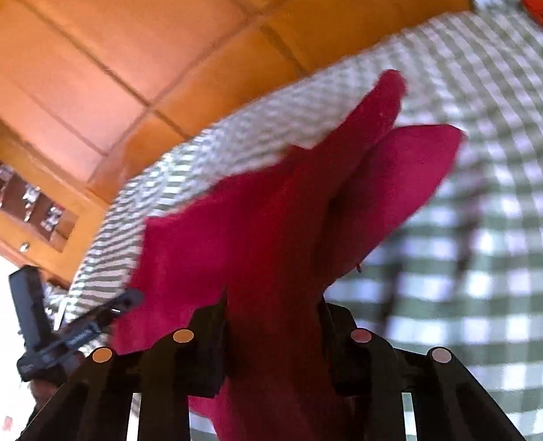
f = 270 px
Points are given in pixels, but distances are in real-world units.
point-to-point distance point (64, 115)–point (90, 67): 27.9 centimeters
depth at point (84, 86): 57.0 centimeters
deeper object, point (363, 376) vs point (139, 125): point (139, 125)
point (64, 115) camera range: 67.3 centimeters
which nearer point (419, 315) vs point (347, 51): point (419, 315)
